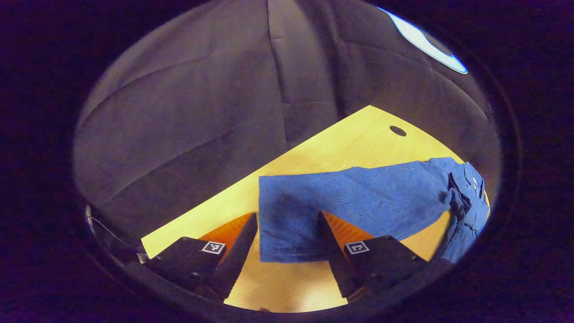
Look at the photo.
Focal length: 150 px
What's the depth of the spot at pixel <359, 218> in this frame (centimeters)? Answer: 16.7cm
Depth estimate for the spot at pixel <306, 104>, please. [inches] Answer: 21.4in
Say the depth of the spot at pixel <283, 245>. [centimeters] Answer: 14.6cm
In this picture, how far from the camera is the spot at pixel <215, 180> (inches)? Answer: 22.2in
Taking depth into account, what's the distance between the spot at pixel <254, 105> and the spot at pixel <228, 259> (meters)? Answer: 0.525m
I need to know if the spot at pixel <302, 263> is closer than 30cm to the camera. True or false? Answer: True
